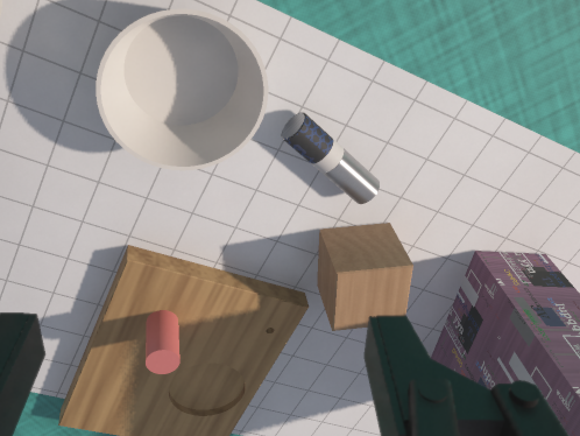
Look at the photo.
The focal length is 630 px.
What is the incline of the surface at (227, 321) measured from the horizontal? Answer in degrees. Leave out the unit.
0
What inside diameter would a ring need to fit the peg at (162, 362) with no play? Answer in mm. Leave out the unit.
15
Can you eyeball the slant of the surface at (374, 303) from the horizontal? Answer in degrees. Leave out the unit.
0
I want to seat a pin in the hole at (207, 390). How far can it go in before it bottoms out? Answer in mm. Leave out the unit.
4
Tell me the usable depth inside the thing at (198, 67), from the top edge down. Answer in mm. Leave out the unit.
23
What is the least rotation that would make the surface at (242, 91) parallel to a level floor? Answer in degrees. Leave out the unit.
72
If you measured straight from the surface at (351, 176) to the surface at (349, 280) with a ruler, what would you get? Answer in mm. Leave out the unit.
46
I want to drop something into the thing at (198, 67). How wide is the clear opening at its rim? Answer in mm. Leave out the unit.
59
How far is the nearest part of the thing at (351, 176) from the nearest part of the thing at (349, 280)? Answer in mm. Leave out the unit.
18
